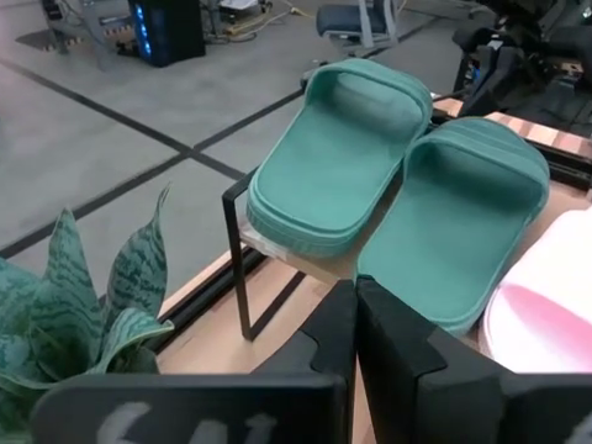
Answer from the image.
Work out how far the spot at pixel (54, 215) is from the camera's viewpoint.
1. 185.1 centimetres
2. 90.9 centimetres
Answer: 1.
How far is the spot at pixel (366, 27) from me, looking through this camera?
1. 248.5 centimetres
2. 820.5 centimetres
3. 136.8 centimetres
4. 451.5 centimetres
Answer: 1.
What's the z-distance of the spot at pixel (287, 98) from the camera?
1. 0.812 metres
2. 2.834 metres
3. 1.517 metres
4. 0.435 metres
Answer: 2.
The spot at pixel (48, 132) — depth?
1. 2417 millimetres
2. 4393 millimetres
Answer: 1.
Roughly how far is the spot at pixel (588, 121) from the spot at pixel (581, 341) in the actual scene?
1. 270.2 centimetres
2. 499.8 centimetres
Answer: 1.
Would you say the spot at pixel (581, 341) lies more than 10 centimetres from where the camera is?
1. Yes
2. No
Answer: 1.
